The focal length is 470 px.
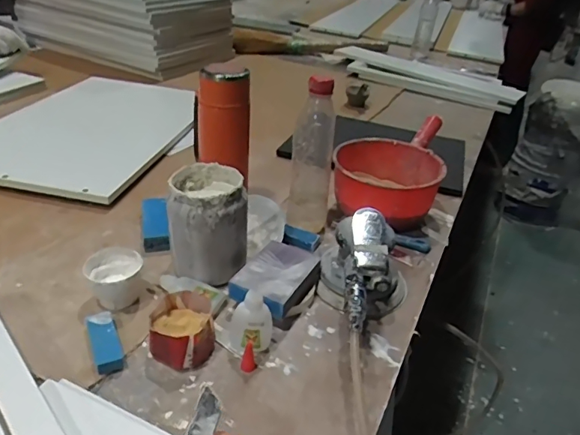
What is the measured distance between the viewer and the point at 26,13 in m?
1.385

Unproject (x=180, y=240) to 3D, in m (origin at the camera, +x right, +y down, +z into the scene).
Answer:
(-0.125, 0.026, 0.536)

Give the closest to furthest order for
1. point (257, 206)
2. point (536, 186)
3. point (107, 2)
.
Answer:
point (257, 206) → point (107, 2) → point (536, 186)

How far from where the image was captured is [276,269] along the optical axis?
21.49 inches

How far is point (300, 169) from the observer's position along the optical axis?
0.654 m

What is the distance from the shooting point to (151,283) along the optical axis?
558mm

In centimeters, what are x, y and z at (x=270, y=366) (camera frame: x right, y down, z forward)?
(-2.0, 15.1, 47.7)

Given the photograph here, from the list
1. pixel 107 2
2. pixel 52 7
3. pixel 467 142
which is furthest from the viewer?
pixel 52 7

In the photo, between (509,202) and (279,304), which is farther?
(509,202)

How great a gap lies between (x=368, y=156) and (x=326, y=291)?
313 millimetres

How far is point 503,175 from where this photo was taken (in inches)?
104.28

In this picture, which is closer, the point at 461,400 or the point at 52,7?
the point at 52,7

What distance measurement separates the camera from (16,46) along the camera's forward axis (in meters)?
1.104

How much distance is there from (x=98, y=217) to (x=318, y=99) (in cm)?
35.0

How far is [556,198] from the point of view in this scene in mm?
2545

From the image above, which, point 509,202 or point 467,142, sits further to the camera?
point 509,202

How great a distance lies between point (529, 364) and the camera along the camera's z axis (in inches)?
63.77

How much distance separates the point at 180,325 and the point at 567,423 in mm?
1477

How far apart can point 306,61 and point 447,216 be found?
95.7cm

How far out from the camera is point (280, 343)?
19.75 inches

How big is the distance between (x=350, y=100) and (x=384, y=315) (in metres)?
0.800

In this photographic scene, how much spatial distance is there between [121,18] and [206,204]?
0.902 metres

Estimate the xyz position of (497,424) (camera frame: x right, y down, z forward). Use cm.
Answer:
(62.3, 62.3, 140.9)
